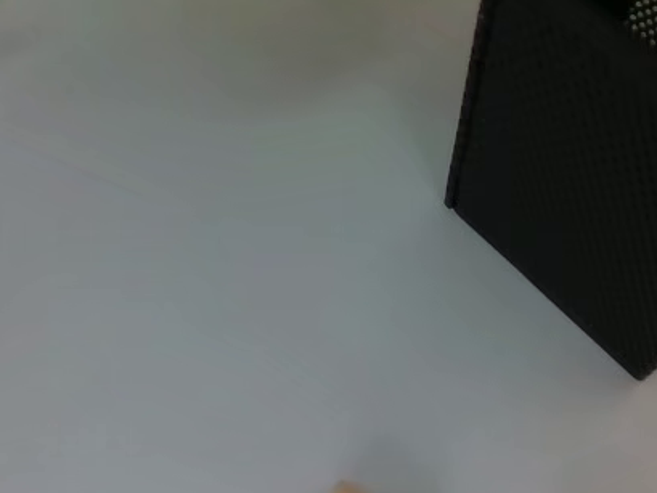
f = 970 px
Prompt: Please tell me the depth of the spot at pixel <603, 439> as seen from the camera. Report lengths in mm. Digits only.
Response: 237

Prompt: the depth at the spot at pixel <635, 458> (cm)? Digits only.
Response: 23.5

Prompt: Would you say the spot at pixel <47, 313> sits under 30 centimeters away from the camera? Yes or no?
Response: yes

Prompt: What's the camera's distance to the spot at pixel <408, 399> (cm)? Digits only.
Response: 24.2

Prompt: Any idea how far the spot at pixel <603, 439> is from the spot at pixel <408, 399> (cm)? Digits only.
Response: 4.9

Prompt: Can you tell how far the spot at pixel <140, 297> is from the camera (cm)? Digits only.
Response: 25.6

